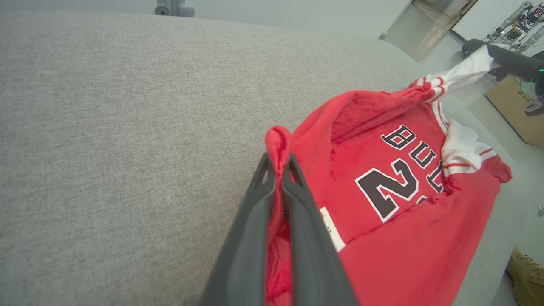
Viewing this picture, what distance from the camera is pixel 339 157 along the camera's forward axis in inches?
8.11

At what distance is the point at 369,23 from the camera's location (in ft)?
3.04

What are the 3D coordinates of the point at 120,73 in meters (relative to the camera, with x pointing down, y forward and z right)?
(-0.063, 0.177, -0.131)

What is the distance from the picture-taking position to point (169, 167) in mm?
144

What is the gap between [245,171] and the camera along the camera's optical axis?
0.16 metres

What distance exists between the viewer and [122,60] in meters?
0.19

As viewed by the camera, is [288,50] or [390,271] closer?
[390,271]

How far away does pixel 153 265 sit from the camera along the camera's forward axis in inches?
4.41

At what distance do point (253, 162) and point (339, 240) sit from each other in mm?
88

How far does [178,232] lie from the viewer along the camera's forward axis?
12.4 centimetres

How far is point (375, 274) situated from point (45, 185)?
220 millimetres

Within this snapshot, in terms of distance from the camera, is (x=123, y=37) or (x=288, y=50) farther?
(x=288, y=50)

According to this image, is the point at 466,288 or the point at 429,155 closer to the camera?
the point at 466,288

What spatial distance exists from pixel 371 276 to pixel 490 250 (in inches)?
8.26

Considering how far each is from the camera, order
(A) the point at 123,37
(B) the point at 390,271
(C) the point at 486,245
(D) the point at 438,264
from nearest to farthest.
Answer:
1. (B) the point at 390,271
2. (D) the point at 438,264
3. (A) the point at 123,37
4. (C) the point at 486,245

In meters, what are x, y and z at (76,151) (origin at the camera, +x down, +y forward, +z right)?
(0.004, 0.129, -0.126)

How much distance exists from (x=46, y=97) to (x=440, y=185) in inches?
15.14

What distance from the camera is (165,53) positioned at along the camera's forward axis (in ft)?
0.69

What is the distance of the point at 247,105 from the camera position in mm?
202

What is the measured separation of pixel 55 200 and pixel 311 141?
15.2cm

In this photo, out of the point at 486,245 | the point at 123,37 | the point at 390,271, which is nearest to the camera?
the point at 390,271

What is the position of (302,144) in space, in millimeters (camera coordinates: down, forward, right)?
(-1, 124, 18)

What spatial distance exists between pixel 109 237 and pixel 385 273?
0.602ft
